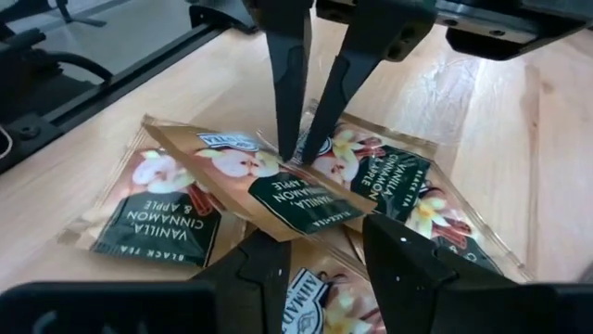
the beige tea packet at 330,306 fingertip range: 33 mm
